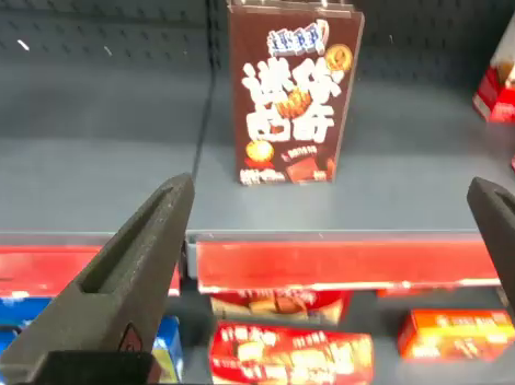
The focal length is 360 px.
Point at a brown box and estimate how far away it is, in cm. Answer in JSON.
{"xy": [294, 42], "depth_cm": 23.6}
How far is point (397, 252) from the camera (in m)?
0.289
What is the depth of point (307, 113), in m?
0.273
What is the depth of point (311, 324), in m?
0.657
